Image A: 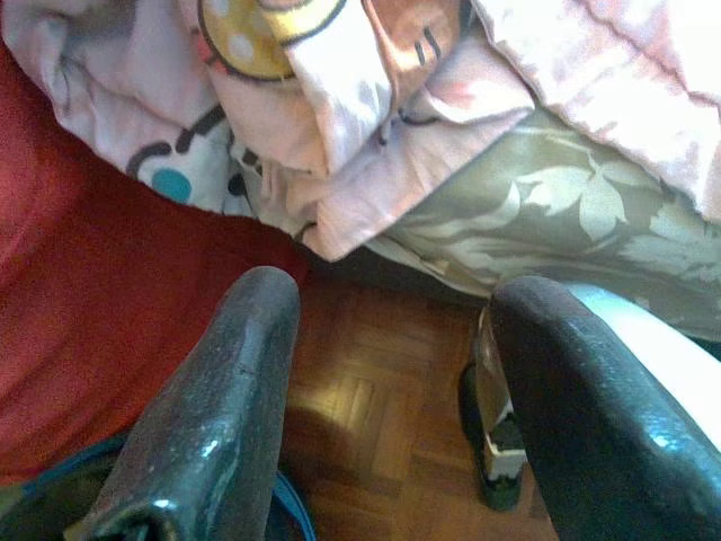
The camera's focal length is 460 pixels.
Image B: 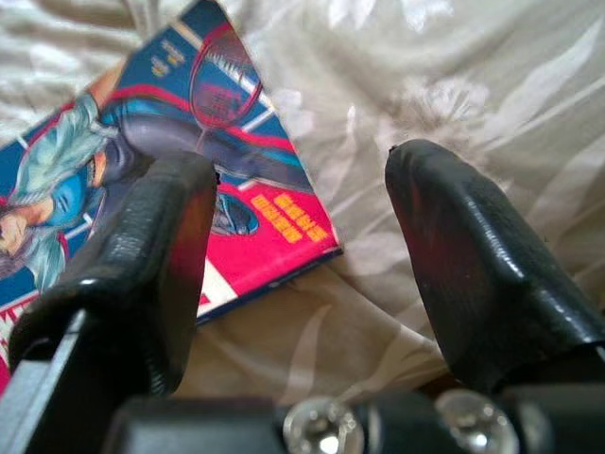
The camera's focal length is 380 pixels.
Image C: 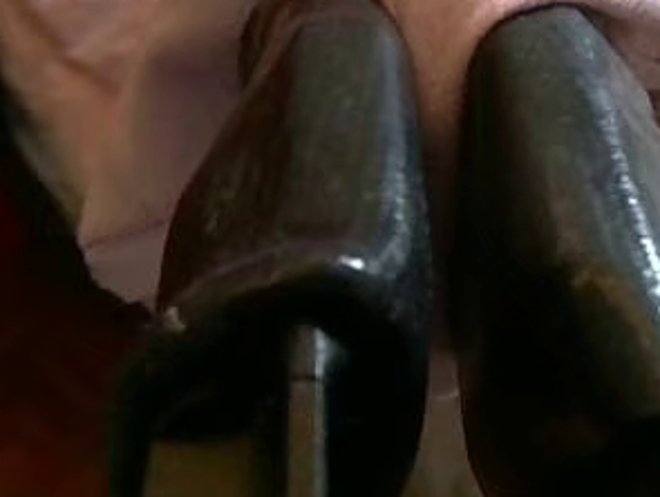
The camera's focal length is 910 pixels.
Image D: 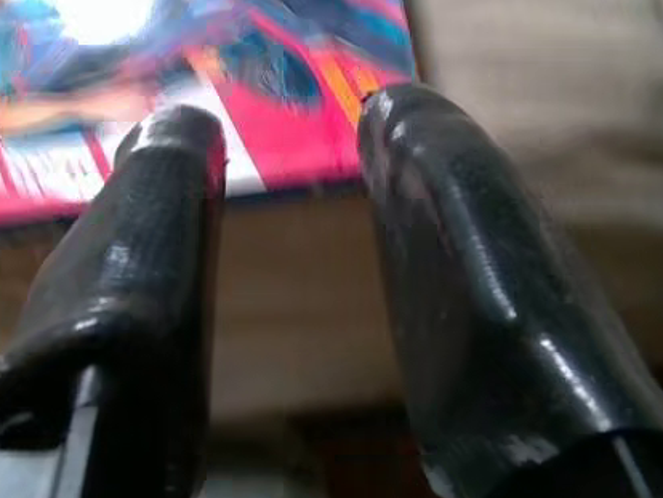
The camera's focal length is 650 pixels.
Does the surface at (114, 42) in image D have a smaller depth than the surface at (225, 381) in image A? Nope.
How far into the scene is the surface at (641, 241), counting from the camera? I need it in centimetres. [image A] 31.5 cm.
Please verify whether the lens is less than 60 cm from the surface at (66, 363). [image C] Nope.
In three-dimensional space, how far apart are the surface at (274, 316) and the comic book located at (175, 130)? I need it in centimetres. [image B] 10.6 cm.
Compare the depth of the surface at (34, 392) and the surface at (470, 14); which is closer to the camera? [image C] The surface at (470, 14).
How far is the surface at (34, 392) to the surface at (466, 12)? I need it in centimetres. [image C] 89.9 cm.
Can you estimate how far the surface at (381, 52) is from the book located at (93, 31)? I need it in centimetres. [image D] 9.9 cm.
